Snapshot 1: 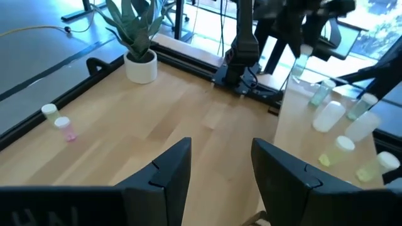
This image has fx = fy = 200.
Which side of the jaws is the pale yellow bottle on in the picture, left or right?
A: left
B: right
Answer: B
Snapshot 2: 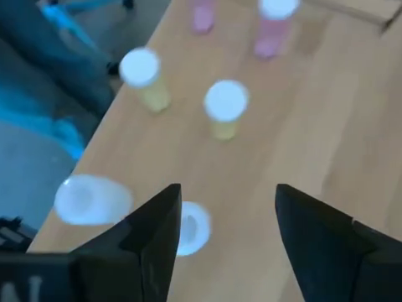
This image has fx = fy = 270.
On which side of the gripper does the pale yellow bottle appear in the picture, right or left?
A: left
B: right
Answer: A
